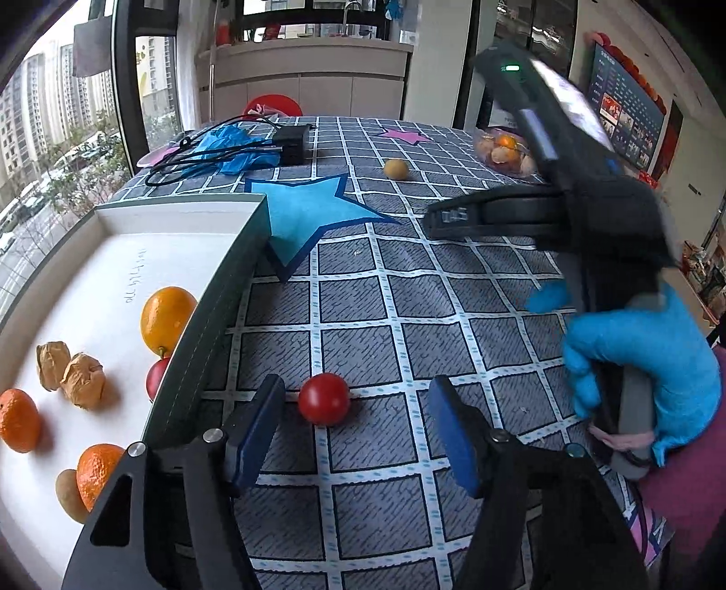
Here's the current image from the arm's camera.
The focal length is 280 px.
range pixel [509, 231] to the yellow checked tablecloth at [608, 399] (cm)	not in this picture
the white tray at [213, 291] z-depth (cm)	12
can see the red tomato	yes
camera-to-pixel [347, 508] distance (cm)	9
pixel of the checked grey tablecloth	[409, 309]
